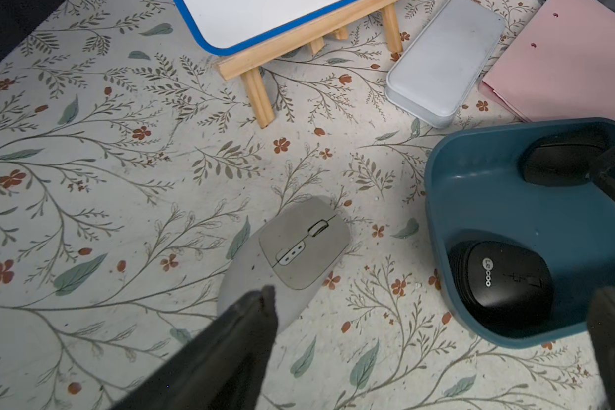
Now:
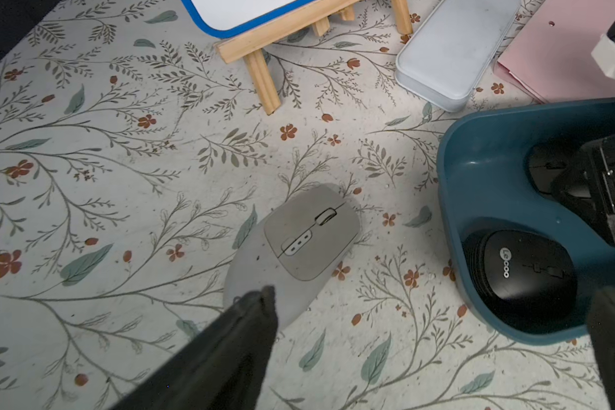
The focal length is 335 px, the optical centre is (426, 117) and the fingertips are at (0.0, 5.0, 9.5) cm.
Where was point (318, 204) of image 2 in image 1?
[311, 216]
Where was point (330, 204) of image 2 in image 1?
[322, 216]
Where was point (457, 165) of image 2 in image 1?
[444, 179]
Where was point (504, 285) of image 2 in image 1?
[486, 293]
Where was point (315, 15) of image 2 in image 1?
[313, 34]
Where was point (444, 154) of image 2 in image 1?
[432, 168]
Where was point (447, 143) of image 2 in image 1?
[435, 157]
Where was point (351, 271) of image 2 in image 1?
[342, 280]
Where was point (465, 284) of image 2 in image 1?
[449, 292]
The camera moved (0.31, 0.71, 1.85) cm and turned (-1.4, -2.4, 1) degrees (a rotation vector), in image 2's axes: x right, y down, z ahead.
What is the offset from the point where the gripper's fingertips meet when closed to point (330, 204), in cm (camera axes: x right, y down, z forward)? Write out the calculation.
Match in image 1: (322, 216)
Lens distortion: small
Corrected for the turn = (322, 216) rotated by (1.4, 2.4, -1) degrees = (339, 208)
Shift in x = 339 - 330 = 9 px, too small to triangulate
Depth: about 27.4 cm
Right of the camera: about -7.9 cm
Down from the camera: about 6.7 cm
From the fingertips = (right, down, depth) - fingertips = (-7.9, 6.7, 27.4) - (0.0, 5.0, 9.5) = (-7.9, 1.7, 17.9) cm
If I closed now, would that point be between the fingertips? no
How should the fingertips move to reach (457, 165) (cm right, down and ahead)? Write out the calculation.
Match in image 1: (444, 179)
Lens distortion: small
Corrected for the turn = (444, 179) rotated by (1.4, 2.4, -1) degrees = (459, 170)
Shift in y = 170 - 165 = 5 px, too small to triangulate
Depth: about 32.8 cm
Right of the camera: about 3.0 cm
Down from the camera: about 4.4 cm
From the fingertips = (right, down, depth) - fingertips = (3.0, 4.4, 32.8) - (0.0, 5.0, 9.5) = (3.0, -0.6, 23.3) cm
If I closed now, would that point be between the fingertips? no
